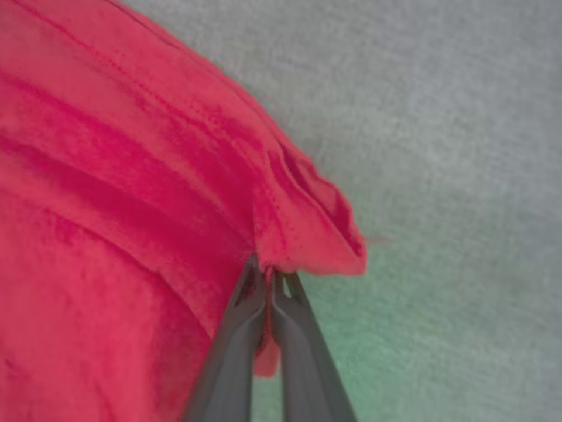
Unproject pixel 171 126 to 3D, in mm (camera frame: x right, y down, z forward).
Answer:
(-44, -33, 113)

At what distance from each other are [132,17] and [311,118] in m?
0.08

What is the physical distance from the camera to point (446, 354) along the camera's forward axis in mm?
131

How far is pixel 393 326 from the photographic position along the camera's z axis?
128 millimetres

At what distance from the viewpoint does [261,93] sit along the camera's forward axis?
122 mm

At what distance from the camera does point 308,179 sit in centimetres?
11.0

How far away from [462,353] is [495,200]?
0.07 metres

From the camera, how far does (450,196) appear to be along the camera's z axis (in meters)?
0.13

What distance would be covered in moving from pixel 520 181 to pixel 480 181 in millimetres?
19

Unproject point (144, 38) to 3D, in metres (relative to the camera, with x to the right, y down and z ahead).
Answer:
(-0.053, -0.067, 0.108)

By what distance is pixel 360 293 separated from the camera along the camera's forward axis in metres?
0.13

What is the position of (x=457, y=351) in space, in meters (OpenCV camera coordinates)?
(0.078, 0.062, 0.132)

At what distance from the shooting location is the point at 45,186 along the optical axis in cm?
10.7

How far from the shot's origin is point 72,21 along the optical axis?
0.11 meters

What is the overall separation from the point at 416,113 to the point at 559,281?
0.10 meters

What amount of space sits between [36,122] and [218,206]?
8.4 cm

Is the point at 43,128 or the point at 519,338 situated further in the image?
the point at 519,338

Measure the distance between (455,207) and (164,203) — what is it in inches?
4.81

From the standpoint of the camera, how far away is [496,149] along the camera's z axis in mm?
133

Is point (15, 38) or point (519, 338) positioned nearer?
point (15, 38)
